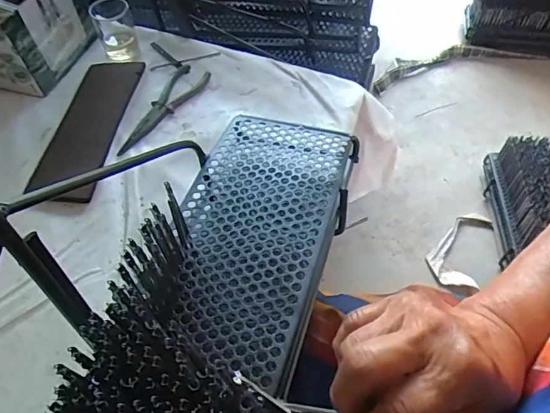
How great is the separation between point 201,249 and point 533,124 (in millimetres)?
1421

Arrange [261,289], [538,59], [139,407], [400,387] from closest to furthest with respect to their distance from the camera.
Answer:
[400,387] → [139,407] → [261,289] → [538,59]

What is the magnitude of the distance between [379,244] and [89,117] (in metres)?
0.762

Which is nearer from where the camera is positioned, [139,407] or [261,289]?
[139,407]

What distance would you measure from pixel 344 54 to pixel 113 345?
0.707 m

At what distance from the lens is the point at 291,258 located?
0.412m

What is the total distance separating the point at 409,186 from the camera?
1.284 metres

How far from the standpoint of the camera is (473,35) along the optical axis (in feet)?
5.360

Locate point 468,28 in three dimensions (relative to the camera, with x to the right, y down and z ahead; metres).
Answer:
(0.678, -0.622, 1.642)

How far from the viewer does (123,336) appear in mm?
302

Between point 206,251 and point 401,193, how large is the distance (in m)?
0.939

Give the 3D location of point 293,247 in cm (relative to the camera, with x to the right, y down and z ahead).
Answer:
(1.7, 3.7, 42.1)

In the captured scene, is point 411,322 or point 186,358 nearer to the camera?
point 411,322

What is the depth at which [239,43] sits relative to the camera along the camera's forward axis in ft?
2.901

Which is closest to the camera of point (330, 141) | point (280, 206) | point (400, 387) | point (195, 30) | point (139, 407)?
point (400, 387)

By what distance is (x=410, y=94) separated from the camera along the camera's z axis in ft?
5.002

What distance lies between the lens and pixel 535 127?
148.6cm

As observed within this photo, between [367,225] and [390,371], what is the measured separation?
980 mm

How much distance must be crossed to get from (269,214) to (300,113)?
26.0 centimetres

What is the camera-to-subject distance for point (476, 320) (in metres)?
0.292

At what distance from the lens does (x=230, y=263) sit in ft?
1.357

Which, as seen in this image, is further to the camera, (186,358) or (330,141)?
(330,141)

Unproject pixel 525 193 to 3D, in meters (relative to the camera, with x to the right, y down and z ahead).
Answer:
(0.576, -0.029, 1.078)
